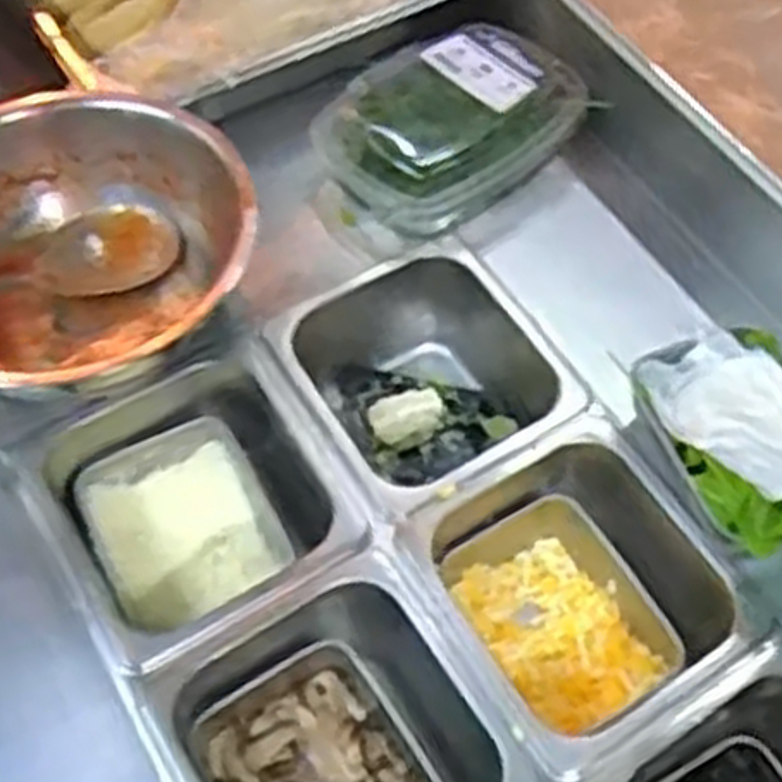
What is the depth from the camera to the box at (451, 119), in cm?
90.0
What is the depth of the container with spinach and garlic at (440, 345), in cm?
85.1
